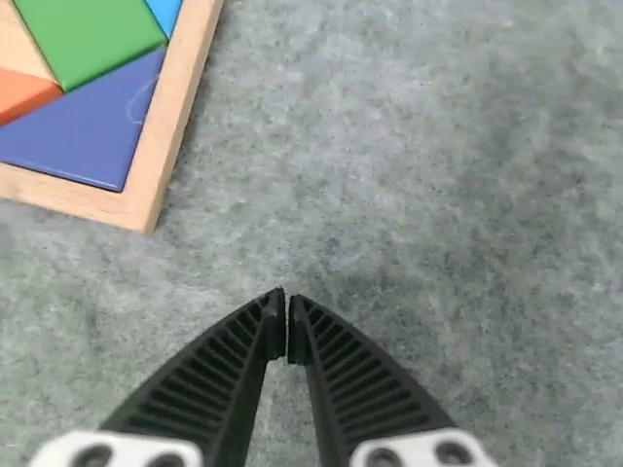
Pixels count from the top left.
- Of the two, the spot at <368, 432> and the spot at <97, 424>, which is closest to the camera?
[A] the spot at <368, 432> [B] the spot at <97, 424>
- [A]
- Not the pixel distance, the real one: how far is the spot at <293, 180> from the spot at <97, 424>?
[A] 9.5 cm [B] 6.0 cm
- [A]
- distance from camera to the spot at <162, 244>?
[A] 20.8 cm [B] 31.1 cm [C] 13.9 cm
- [C]
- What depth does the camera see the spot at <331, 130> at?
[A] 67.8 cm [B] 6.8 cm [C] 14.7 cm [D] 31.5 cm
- [C]
